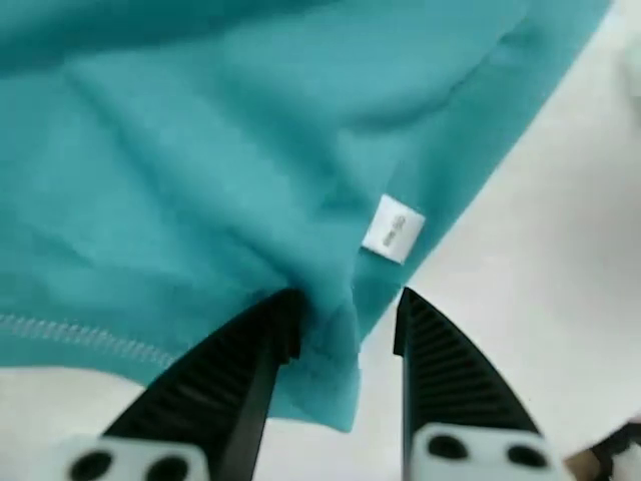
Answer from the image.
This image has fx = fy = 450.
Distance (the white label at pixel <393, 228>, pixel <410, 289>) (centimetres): 1.8
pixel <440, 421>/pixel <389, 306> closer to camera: pixel <440, 421>
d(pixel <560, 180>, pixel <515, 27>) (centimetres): 4.2
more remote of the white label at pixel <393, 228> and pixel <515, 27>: white label at pixel <393, 228>
